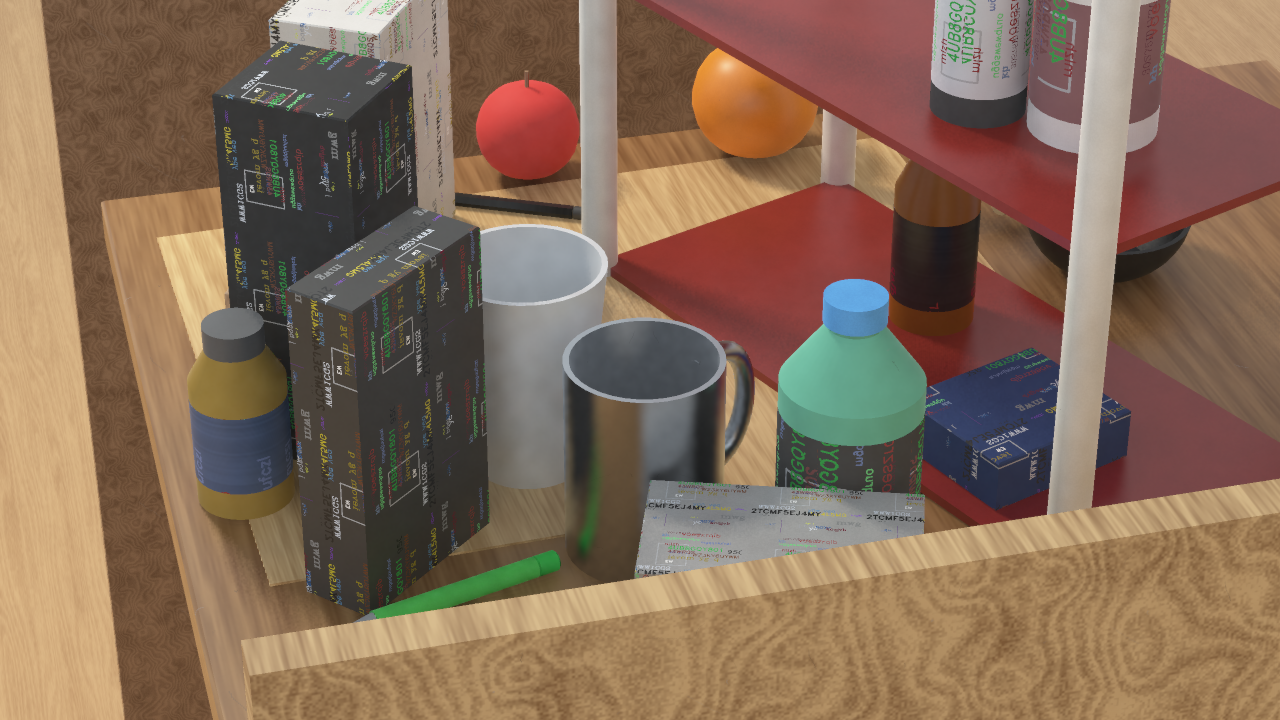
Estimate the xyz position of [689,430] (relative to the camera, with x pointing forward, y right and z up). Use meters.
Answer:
(1.342, 0.023, -0.032)

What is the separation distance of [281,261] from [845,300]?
0.930 ft

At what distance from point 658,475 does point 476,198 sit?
39.5 cm

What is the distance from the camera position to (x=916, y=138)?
1.380 metres

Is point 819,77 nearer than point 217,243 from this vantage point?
Yes

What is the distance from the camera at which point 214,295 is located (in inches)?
63.67

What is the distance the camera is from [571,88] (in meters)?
2.063

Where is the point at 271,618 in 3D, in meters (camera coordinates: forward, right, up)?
(1.363, -0.172, -0.121)

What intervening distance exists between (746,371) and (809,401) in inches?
3.59

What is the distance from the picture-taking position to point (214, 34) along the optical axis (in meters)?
1.971

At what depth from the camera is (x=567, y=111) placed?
5.617ft

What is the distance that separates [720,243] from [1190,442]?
31.3 centimetres

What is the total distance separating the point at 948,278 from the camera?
1551 mm

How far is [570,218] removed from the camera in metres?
1.691

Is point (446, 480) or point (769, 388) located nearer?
point (446, 480)

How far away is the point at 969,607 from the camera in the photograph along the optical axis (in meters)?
1.024
